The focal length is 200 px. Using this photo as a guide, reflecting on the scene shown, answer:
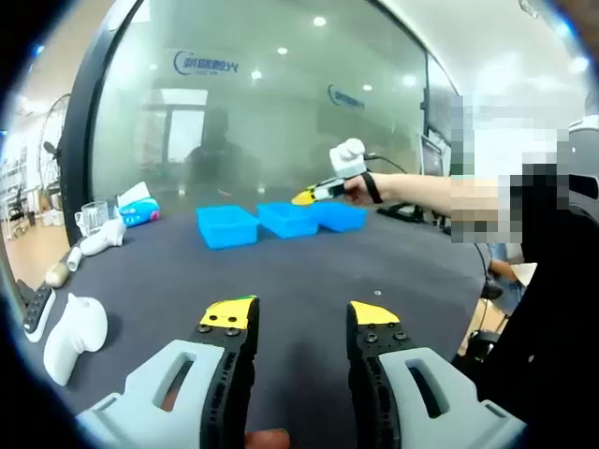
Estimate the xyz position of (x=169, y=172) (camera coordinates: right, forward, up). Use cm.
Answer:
(-43.8, 51.9, 14.3)

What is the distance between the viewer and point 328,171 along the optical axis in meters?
0.860

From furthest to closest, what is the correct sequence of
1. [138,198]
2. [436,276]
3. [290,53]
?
[290,53], [138,198], [436,276]

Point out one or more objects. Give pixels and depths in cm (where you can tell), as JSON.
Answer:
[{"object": "glass wall", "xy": [271, 103]}, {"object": "dark table", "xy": [309, 271], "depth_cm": 33.1}]

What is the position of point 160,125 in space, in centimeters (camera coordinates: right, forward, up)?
(-46.1, 45.4, 28.9)

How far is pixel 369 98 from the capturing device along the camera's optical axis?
87.4cm

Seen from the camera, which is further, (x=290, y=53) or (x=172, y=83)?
(x=290, y=53)

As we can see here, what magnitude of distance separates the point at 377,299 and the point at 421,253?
0.255m

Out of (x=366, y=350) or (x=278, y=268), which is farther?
(x=278, y=268)

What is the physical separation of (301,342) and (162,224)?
1.641ft

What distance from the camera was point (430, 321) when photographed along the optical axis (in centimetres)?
20.4

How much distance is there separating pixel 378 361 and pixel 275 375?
0.131 m

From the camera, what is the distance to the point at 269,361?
14.9 centimetres

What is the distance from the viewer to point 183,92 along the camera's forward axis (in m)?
0.458

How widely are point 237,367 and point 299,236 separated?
44.7 centimetres

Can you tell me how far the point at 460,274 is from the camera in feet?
1.063

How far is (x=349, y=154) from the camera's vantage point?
0.370 meters

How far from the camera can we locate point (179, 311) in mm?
186
